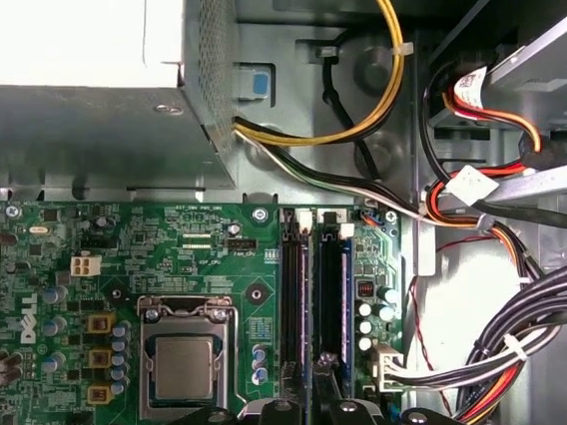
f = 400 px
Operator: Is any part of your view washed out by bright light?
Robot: Yes, the top of the metal box at the upper left is so bright that it looks almost pure white.
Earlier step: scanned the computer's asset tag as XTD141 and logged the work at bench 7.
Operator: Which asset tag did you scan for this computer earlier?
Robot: XTD141
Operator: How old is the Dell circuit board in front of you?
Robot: Can't tell from the photo.
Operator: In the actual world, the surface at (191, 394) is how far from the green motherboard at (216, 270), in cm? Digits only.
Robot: 6.5
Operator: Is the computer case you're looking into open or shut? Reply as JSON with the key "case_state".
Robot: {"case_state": "open"}
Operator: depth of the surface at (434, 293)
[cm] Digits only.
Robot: 23.2
